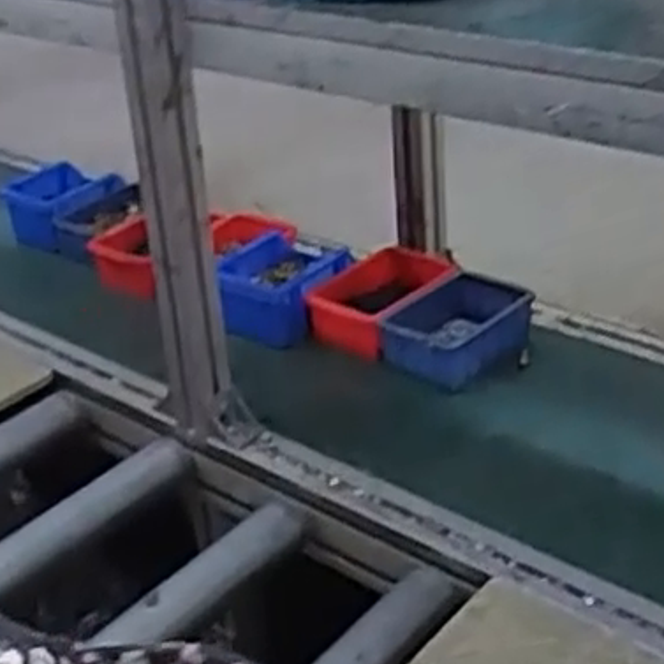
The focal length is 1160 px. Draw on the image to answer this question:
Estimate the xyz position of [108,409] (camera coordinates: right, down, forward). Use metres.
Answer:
(-0.226, 0.078, 1.170)

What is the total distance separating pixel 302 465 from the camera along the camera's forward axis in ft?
3.337

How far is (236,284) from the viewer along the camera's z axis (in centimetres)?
120.0

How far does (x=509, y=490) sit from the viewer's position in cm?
98.0

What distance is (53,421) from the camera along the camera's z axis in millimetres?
1178

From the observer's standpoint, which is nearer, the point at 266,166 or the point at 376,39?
the point at 376,39

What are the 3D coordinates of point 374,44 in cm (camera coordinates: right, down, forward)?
(3.0, -20.0, 79.8)

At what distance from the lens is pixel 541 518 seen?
0.945m

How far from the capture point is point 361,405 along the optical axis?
3.613 ft

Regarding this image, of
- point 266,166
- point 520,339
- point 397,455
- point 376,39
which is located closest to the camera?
point 376,39

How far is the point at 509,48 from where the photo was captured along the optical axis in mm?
729

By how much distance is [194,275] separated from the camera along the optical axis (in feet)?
3.268

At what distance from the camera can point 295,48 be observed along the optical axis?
84.3 cm

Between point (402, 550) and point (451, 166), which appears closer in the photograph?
point (402, 550)

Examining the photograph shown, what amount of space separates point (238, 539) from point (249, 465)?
76 millimetres

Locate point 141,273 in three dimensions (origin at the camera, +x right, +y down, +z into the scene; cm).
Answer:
(-21.3, -6.5, 128.8)

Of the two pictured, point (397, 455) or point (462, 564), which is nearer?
point (462, 564)

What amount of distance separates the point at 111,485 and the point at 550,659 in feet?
1.423

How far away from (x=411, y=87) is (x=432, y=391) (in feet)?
1.260

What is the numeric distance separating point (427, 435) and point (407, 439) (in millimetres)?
18

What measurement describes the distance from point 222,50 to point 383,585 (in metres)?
0.453

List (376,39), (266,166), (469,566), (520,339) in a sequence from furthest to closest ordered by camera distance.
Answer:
(266,166) → (520,339) → (469,566) → (376,39)

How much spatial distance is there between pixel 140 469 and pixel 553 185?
0.793 meters
